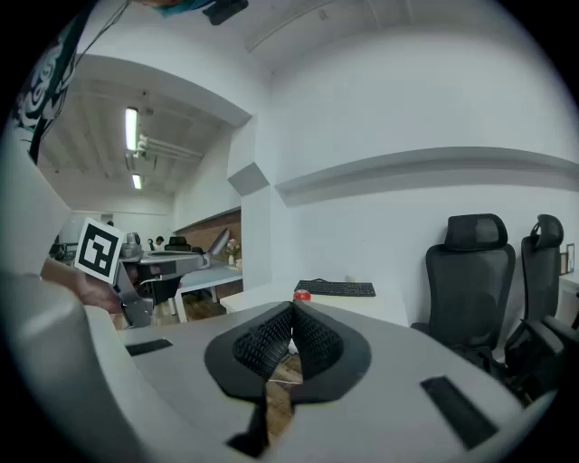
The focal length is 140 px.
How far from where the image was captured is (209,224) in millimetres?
2425

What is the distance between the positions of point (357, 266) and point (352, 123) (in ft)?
2.976

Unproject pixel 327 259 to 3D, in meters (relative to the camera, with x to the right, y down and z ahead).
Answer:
(0.267, 0.206, 0.951)

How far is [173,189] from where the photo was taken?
4706 millimetres

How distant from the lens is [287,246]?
1.164 metres

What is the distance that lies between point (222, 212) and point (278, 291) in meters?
1.435

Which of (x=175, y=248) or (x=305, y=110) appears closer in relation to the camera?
(x=305, y=110)

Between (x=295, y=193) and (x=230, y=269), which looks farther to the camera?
(x=230, y=269)

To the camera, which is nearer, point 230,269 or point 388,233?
point 388,233

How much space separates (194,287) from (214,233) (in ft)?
4.703

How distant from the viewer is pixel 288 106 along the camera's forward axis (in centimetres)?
99.2

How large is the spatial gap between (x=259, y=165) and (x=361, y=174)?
2.432ft

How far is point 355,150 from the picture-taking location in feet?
2.239

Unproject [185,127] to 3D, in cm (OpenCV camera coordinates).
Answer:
(-222.5, -219.8, 206.7)

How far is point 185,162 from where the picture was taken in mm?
3204

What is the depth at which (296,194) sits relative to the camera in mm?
1139

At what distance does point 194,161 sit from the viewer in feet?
9.353
